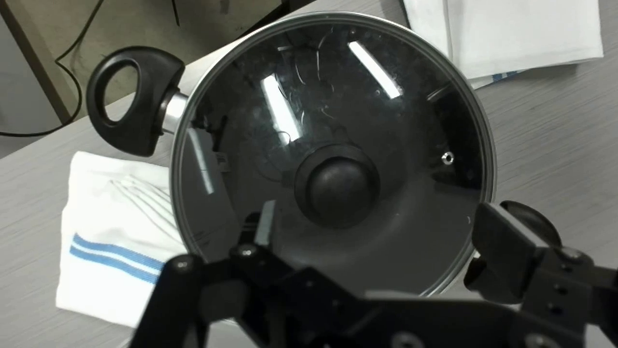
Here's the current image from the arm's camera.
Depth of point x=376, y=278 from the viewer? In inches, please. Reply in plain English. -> Point x=376, y=278 lies at roughly 11.4 in from the camera.
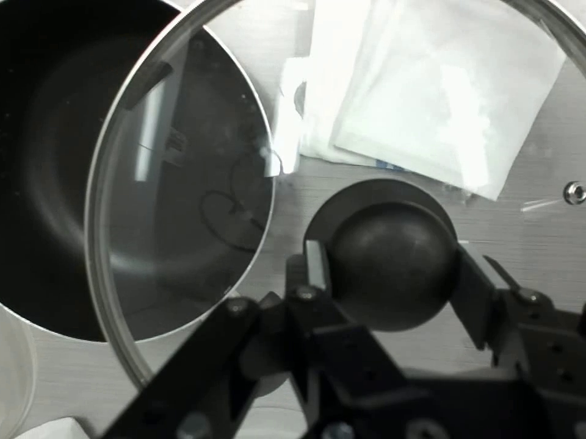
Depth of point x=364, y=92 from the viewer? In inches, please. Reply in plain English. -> Point x=364, y=92 lies at roughly 14.2 in from the camera.
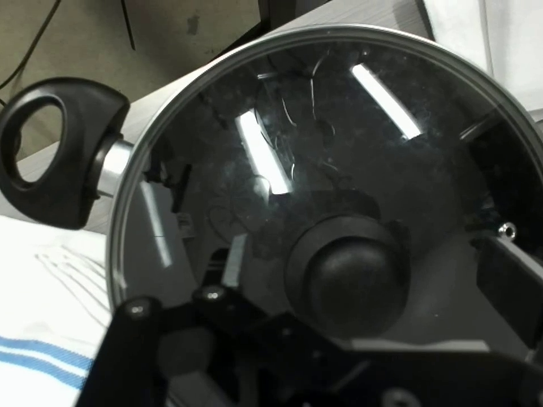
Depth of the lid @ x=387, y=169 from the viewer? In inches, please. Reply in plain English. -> The lid @ x=387, y=169 lies at roughly 8.2 in from the camera.
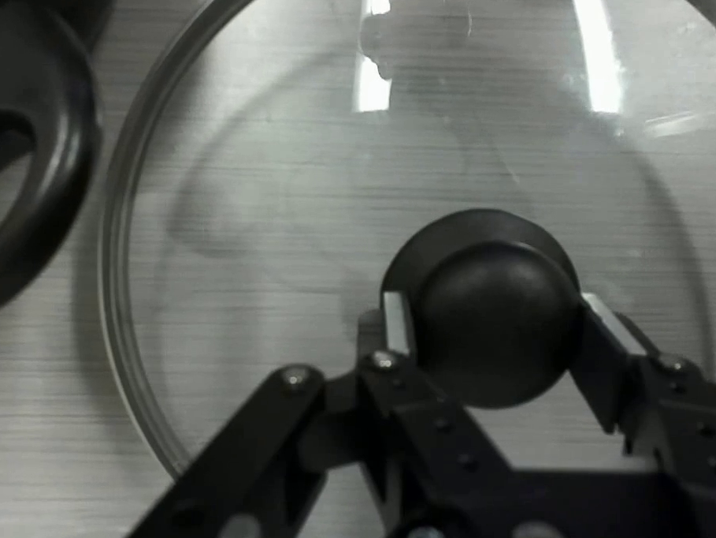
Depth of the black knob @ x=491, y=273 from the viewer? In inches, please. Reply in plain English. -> The black knob @ x=491, y=273 lies at roughly 5.8 in from the camera.
